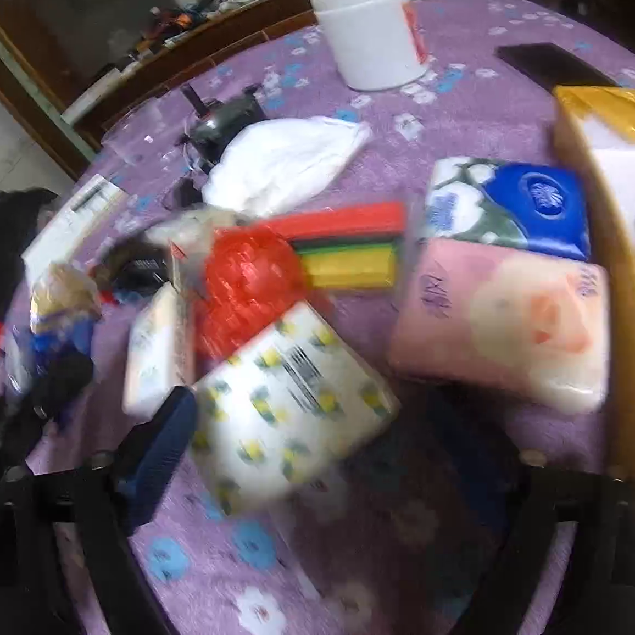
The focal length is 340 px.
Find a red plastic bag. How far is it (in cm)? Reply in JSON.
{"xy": [255, 276], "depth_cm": 13.1}
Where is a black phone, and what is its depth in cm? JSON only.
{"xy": [545, 63], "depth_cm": 19.5}
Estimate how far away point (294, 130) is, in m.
0.201
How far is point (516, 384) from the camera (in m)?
0.088
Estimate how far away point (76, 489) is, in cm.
5.7
